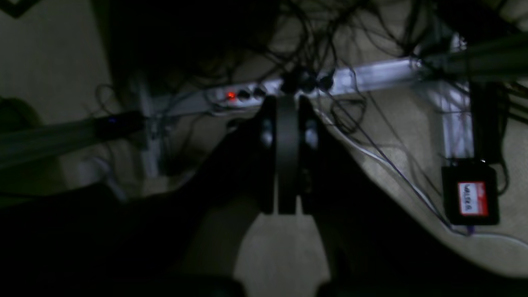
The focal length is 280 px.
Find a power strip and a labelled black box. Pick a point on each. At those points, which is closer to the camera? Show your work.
Power strip: at (237, 97), depth: about 68.5 cm
Labelled black box: at (471, 195), depth: about 61.4 cm
Comparison: 61.4 < 68.5
Closer: labelled black box
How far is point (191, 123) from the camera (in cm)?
79.7
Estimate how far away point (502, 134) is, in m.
0.675
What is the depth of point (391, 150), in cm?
71.3
